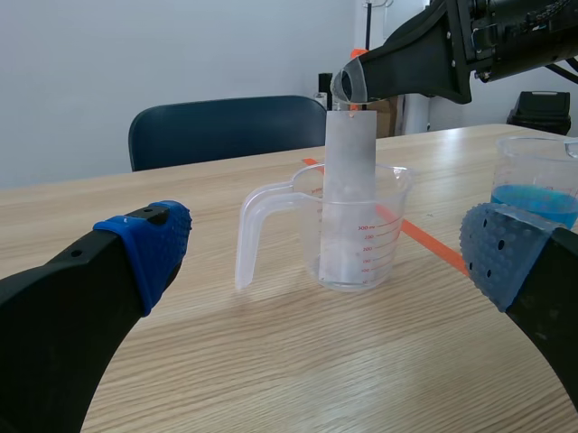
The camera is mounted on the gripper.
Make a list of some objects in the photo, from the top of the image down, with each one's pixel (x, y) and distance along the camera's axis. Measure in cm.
cardboard box: [387, 111], 253.6 cm
dark blue chair: [161, 136], 70.5 cm
clear plastic measuring cup: [539, 176], 32.1 cm
white rectangular strip: [349, 176], 30.6 cm
clear plastic measuring cup: [366, 260], 26.4 cm

